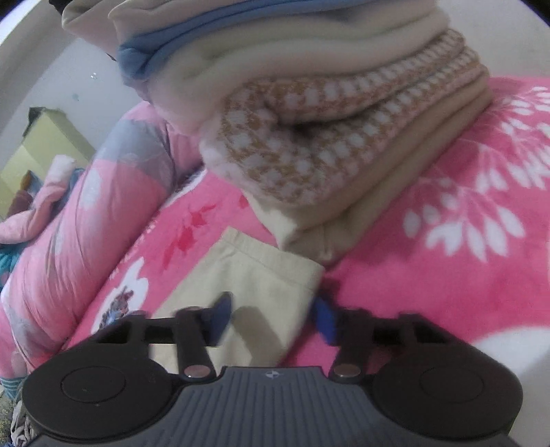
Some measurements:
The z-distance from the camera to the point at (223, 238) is 27 centimeters.
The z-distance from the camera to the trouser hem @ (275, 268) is 16 centimeters.
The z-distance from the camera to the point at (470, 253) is 10 centimeters.
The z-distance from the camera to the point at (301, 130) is 13 centimeters.
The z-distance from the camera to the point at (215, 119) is 11 centimeters.
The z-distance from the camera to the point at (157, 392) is 5 centimeters.
